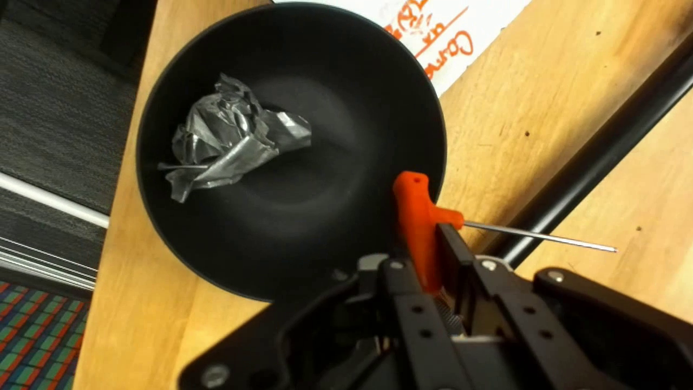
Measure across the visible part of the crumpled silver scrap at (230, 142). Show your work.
Physical span: about 5.2 cm
Edges: (207, 95), (246, 173)
Apparent span = sqrt((246 - 207)^2 + (173 - 95)^2) = 87 px
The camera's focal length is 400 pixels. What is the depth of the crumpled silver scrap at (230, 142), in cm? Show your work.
Distance = focal length * physical span / apparent span = 400 * 5.2 / 87 = 23.9 cm
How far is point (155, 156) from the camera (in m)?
0.213
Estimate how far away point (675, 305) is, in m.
0.441
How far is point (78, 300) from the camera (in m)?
0.961
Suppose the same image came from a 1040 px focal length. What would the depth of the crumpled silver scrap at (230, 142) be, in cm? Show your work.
Distance = focal length * physical span / apparent span = 1040 * 5.2 / 87 = 62.2 cm
